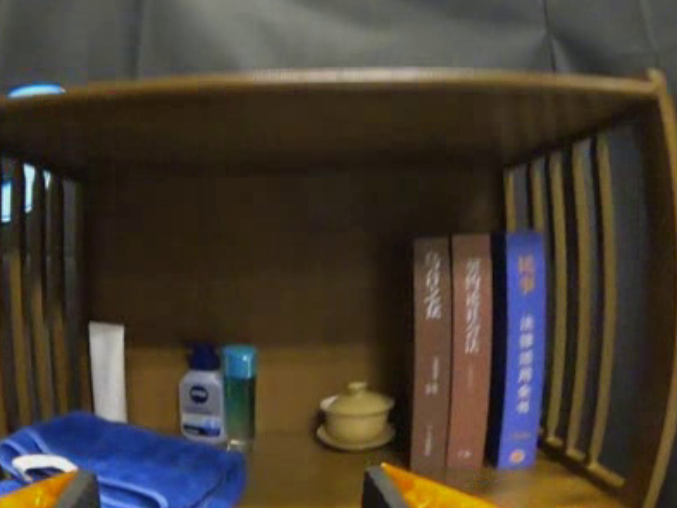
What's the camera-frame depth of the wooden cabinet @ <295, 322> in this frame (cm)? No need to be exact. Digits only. 69
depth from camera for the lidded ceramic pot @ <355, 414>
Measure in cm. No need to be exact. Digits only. 60
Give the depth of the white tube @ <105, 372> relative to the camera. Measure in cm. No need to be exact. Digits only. 59
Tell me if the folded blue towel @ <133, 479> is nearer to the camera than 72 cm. Yes
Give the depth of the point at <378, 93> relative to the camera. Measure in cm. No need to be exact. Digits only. 37
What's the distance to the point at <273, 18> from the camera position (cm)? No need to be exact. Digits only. 109
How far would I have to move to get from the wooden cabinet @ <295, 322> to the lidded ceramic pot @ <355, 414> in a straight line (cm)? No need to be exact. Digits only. 16
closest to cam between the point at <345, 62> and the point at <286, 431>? point at <286, 431>
